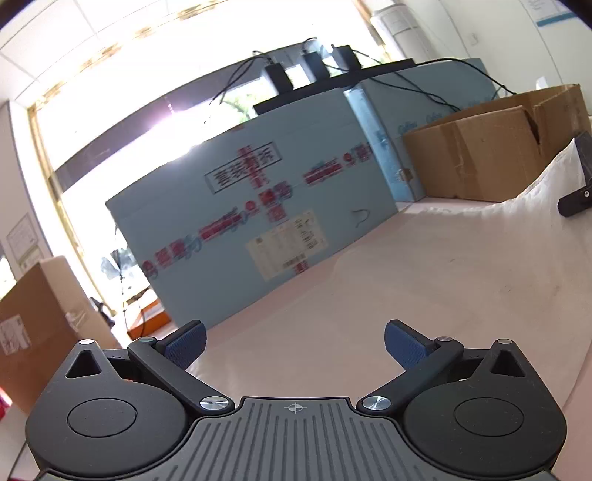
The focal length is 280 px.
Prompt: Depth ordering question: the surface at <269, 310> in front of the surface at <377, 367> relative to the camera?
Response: no

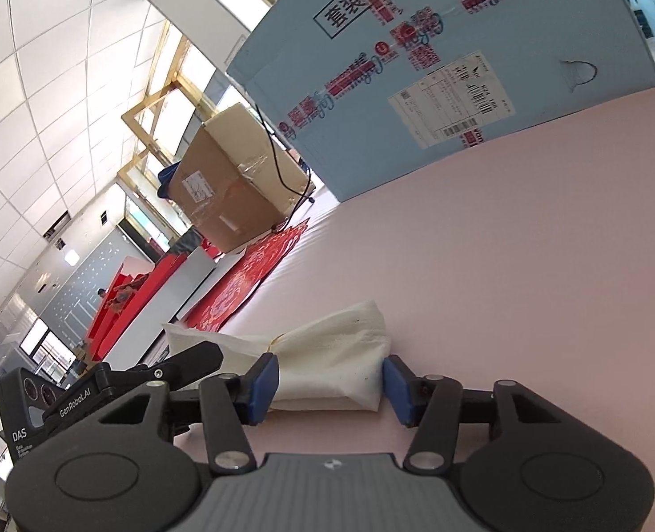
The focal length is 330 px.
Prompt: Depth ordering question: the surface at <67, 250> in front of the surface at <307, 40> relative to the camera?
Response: no

